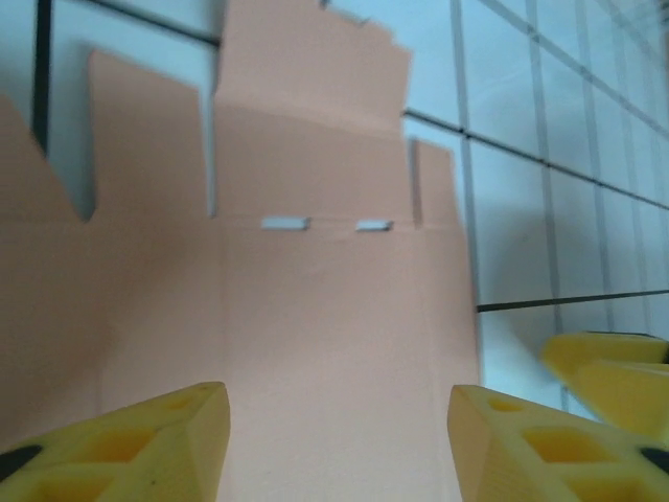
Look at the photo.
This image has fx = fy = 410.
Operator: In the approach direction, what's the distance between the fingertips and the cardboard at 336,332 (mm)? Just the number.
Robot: 66
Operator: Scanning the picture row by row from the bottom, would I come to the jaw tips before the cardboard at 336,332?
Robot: Yes.
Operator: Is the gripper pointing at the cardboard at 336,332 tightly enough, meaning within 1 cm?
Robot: No.
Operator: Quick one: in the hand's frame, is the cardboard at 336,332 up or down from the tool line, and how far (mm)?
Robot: down 30
